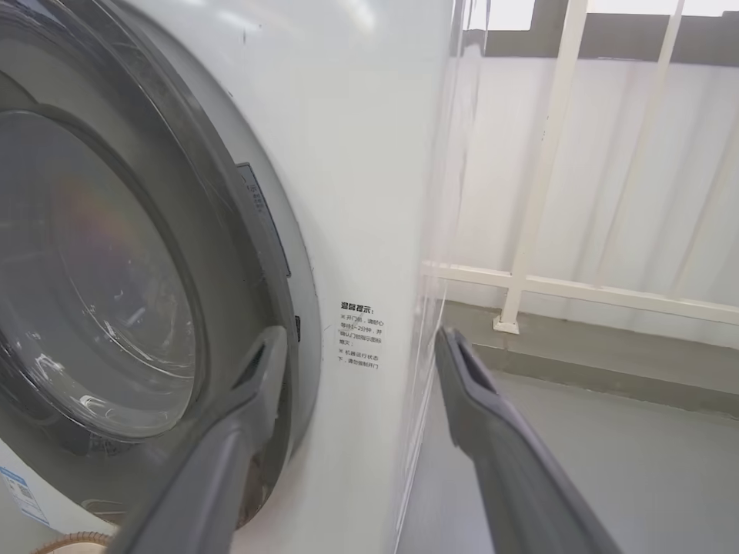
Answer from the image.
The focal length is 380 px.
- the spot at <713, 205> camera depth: 0.906 m
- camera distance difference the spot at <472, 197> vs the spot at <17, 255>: 0.691 m
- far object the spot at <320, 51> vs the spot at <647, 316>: The spot at <647, 316>
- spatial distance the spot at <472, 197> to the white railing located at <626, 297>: 0.460 m
